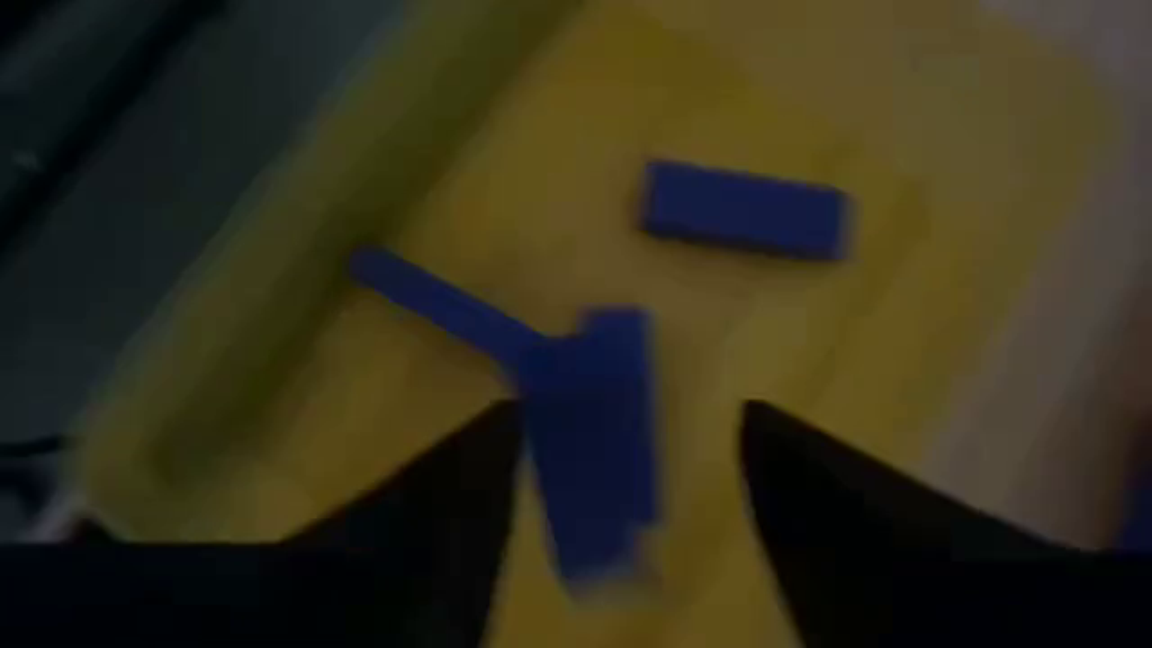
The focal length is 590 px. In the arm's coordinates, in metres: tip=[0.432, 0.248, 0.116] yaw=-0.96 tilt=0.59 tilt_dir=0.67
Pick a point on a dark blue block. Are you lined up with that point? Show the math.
Dark blue block: at (591, 432)
Where the gripper would land: (622, 448)
Error right in the image ≈ -0.010 m
Error up in the image ≈ 0.005 m
Image right, in the arm's axes = (cos(yaw), sin(yaw)) = (cos(-0.96), sin(-0.96)) = (0.574, -0.819)
Image up, in the arm's axes = (-sin(yaw), cos(yaw)) = (0.819, 0.574)
Move = error right · image right + error up · image up = -0.010 · (0.574, -0.819) + 0.005 · (0.819, 0.574) = (-0.002, 0.011) m
Target = tip + move = (0.432, 0.248) + (-0.002, 0.011) = (0.430, 0.259) m
Distance to move = √((-0.002)² + 0.011²) = 0.011 m
Lined up (within 0.02 m)? 0.011 < 0.02, so yes
